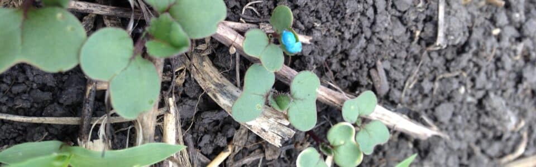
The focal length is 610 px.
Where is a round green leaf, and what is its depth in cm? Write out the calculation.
Pixel: (52, 39)
Edges: (40, 9), (63, 70)
Span in the image = √((63 - 40)² + (70 - 9)²) = 65 px
True span ≈ 1.2 cm
Depth = focal length · true span / span in the image = 610 · 1.2 / 65 = 11.3 cm
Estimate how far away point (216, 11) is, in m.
0.12
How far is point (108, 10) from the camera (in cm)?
13.2
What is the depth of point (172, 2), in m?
0.12
